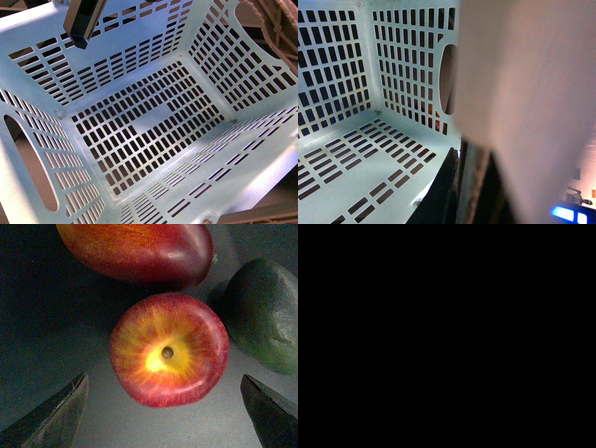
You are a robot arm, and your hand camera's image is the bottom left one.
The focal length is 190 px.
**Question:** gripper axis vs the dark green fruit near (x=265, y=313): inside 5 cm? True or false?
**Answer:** false

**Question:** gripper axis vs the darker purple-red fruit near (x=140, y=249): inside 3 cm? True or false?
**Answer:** false

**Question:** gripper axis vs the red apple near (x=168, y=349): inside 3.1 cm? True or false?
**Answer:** true

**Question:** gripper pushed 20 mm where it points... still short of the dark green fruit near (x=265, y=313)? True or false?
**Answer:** true

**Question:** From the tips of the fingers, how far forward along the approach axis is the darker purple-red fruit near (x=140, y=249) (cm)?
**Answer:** 3.5

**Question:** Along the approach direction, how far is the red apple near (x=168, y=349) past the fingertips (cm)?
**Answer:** 0.8

